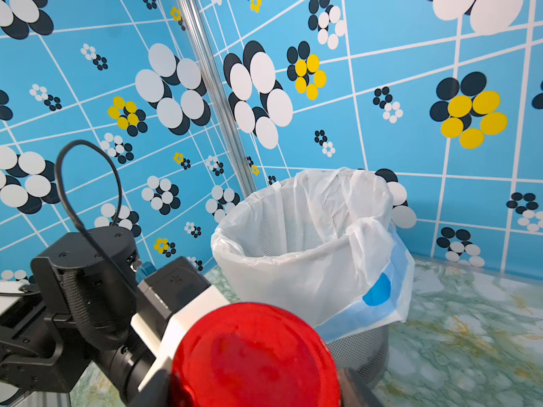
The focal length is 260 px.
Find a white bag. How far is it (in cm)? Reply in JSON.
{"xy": [307, 265], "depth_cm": 27.1}
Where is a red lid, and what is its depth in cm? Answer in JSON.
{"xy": [253, 385], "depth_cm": 8.4}
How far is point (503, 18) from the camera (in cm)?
35.9
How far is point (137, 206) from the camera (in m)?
0.754
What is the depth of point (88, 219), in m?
0.685
